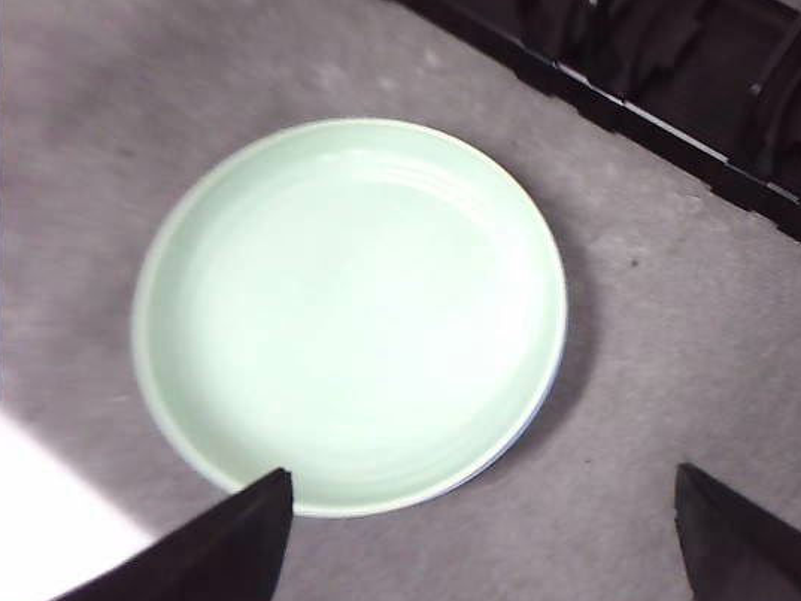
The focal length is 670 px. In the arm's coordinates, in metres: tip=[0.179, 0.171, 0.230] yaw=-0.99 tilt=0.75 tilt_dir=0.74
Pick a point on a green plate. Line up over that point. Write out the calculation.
Green plate: pixel (349, 307)
Where the gripper would land: (545, 549)
Gap right in the picture ≈ -0.099 m
Gap up in the picture ≈ 0.119 m
Picture right, in the arm's axes = (cos(yaw), sin(yaw)) = (cos(-0.99), sin(-0.99)) = (0.549, -0.836)
Picture up, in the arm's axes = (-sin(yaw), cos(yaw)) = (0.836, 0.549)
Move = gap right * picture right + gap up * picture up = -0.099 * (0.549, -0.836) + 0.119 * (0.836, 0.549) = (0.045, 0.148) m
New position = tip + move = (0.179, 0.171) + (0.045, 0.148) = (0.224, 0.319) m
Length of the move = sqrt(0.045^2 + 0.148^2) = 0.155 m
Lined up already (within 0.02 m)? 0.155 >= 0.02, so no
